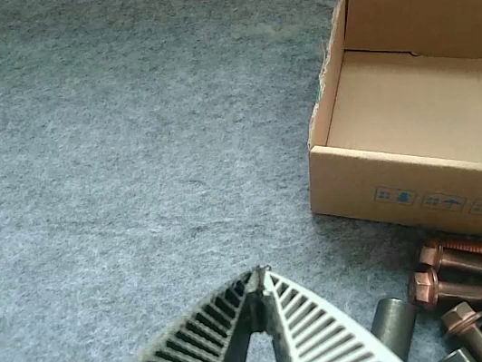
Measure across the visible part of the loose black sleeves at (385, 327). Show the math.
Real size ≈ 1.7 cm
Endpoints: (371, 324), (412, 333)
Size in the image = √((412 - 371)² + (333 - 324)²) = 42 px
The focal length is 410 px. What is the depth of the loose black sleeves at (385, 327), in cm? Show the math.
Depth = focal length · real size / size in the image = 410 · 1.7 / 42 = 16.6 cm
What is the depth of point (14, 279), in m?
0.218
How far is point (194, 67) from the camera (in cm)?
30.7
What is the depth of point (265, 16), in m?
0.338
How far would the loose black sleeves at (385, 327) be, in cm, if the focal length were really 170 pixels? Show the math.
Depth = focal length · real size / size in the image = 170 · 1.7 / 42 = 6.9 cm
